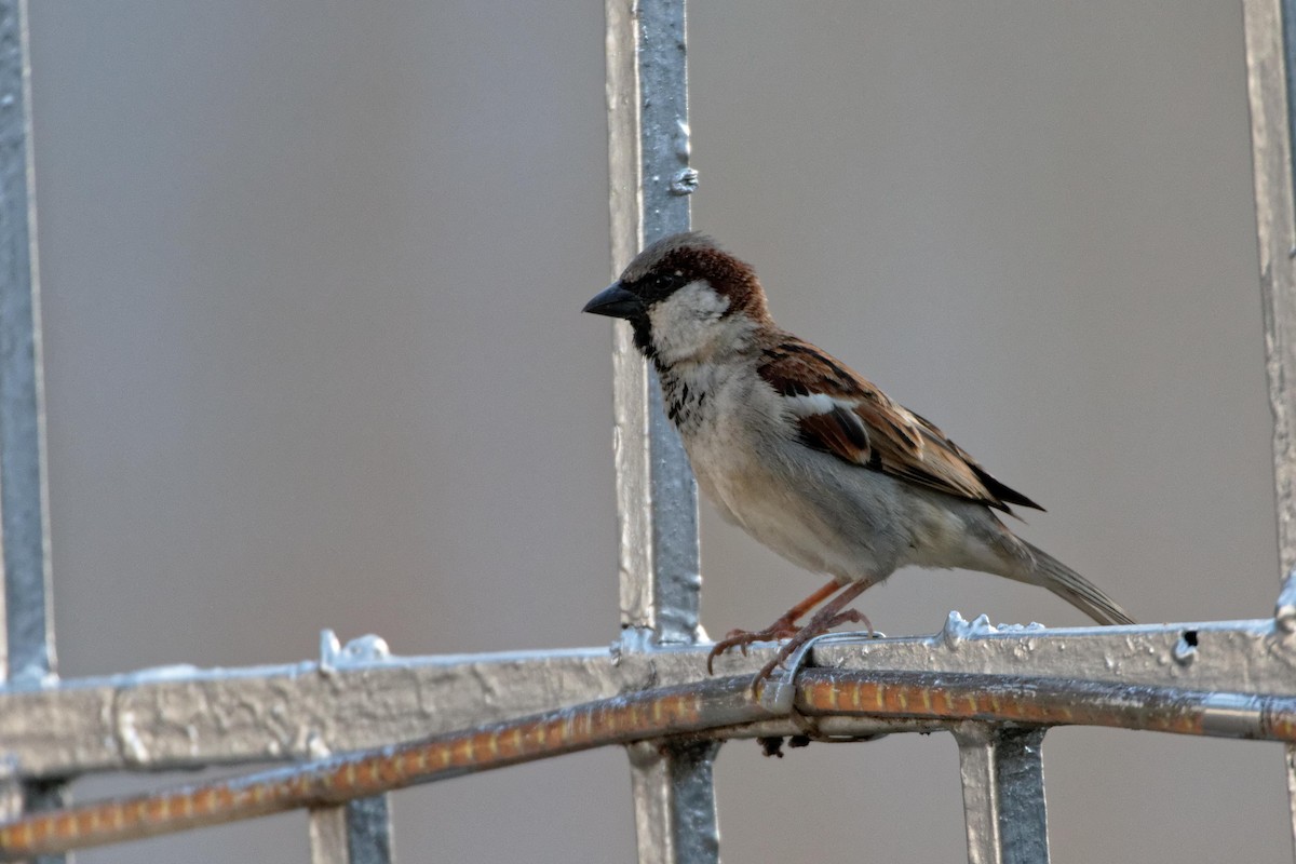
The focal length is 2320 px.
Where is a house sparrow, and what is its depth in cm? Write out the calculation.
Position in the image: (812, 447)
Edge pixels: (618, 280), (1132, 622)
Span in the image = √((1132 − 618)² + (622 − 280)²) = 617 px
True span ≈ 14.0 cm
Distance = focal length × true span / span in the image = 2320 × 14.0 / 617 = 52.6 cm
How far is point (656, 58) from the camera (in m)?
0.404
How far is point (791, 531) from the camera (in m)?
0.518
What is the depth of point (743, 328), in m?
0.544
